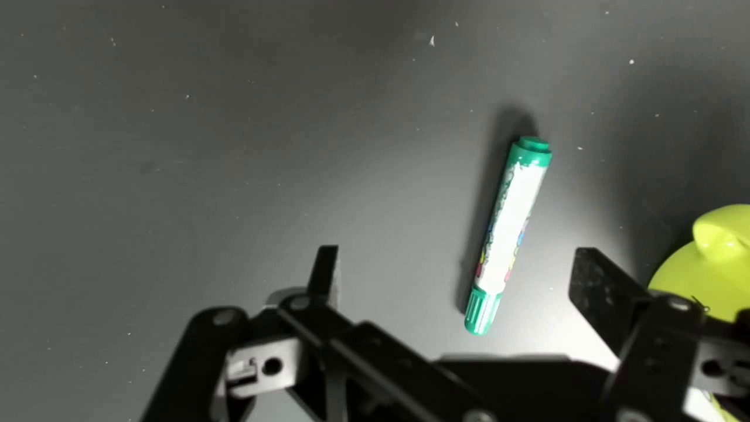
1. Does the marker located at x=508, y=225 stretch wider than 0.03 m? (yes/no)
no
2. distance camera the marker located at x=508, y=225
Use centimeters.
22.3 cm from the camera.
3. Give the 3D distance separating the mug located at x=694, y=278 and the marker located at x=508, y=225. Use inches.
They're about 3.8 in apart.
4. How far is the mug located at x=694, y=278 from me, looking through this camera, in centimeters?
Maybe 21.8 cm.
